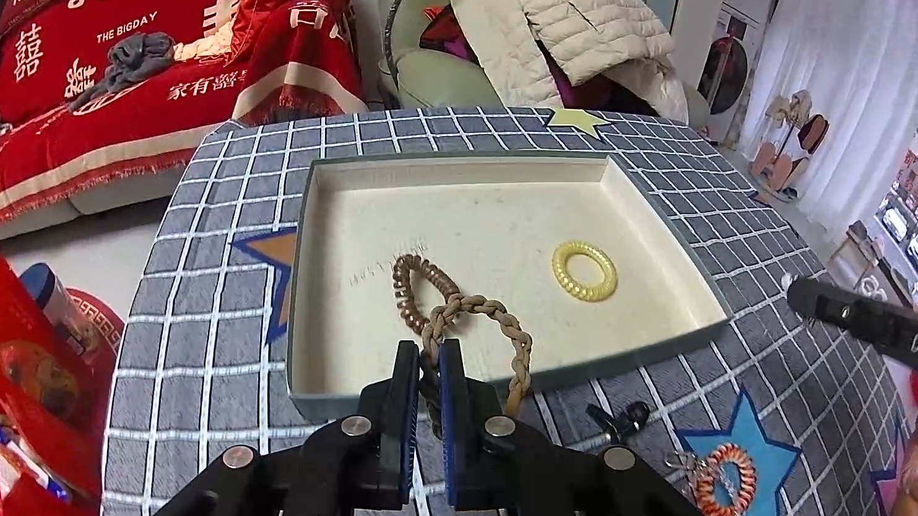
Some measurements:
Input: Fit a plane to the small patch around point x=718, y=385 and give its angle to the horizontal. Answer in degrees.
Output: 0 deg
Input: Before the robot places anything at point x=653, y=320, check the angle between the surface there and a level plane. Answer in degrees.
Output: 1 deg
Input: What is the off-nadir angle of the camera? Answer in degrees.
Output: 45 deg
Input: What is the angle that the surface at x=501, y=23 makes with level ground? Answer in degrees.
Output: 63 deg
